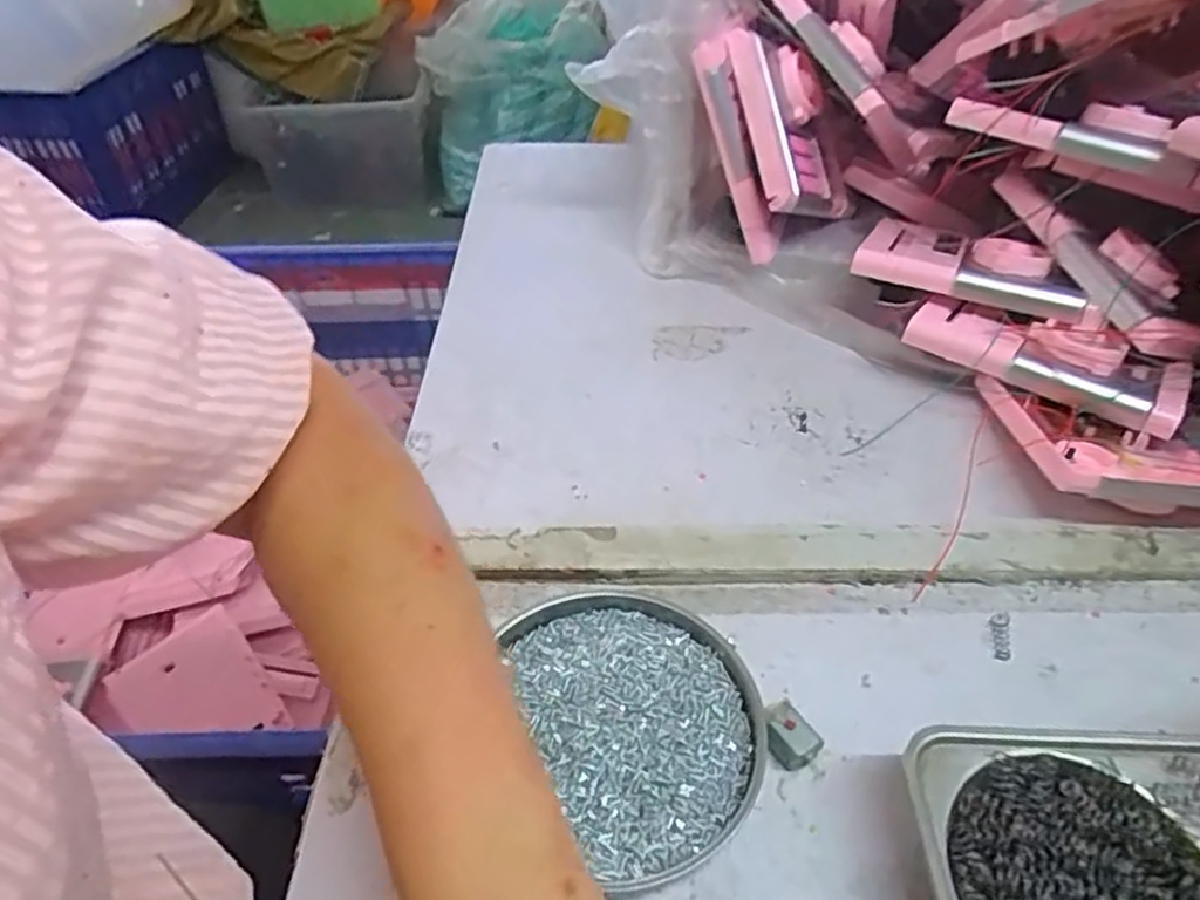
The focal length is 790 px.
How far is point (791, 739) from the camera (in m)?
0.353
